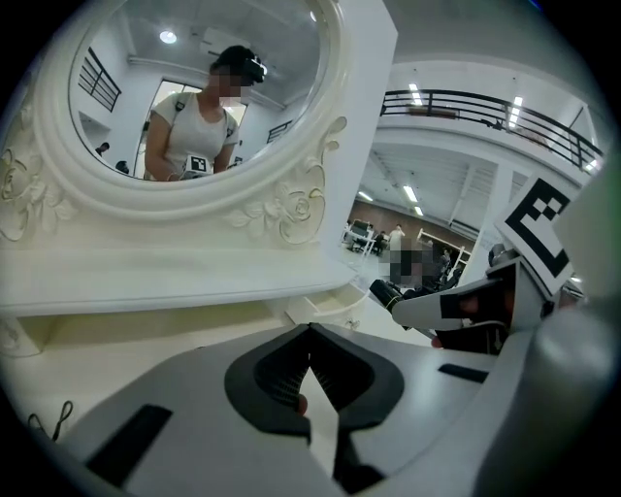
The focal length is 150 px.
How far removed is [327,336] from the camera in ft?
0.27

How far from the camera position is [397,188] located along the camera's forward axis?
3.62m

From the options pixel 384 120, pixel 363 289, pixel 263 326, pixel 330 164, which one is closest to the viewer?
pixel 263 326

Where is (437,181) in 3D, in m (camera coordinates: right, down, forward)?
(2.975, -1.620, 2.614)

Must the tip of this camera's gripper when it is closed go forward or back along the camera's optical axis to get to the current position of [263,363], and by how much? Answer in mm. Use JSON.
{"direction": "back", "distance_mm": 51}

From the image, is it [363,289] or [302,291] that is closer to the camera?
[302,291]

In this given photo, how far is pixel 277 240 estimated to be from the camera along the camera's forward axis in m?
0.29

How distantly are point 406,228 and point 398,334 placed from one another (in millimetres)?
4915

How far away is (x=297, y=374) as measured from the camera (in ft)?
0.27

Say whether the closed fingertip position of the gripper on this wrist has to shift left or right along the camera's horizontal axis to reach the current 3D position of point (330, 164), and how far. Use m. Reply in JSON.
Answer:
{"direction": "right", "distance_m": 0.041}

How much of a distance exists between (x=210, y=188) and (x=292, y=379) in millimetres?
228

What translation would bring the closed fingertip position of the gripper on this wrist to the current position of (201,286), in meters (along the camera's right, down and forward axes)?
(-0.124, -0.014, 0.025)

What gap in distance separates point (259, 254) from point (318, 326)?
0.648 feet

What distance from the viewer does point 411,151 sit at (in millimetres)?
1893

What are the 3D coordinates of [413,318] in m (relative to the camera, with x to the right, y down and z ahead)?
(0.092, 0.061, 0.108)

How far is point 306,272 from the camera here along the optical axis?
0.25 metres

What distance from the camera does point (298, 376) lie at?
0.09 meters

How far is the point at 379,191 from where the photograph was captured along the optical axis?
4.06m

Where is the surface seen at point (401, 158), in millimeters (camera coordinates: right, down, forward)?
(1833, -1838, 2392)

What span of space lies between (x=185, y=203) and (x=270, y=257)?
0.525ft

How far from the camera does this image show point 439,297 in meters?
0.09

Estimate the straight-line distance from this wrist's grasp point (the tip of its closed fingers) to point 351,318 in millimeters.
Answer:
152

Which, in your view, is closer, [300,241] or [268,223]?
[268,223]

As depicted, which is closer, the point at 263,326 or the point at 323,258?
the point at 263,326

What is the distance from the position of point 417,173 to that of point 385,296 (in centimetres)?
405.0

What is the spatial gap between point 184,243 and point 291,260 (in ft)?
0.61

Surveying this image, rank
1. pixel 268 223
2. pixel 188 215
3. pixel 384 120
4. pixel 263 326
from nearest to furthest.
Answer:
1. pixel 188 215
2. pixel 263 326
3. pixel 268 223
4. pixel 384 120
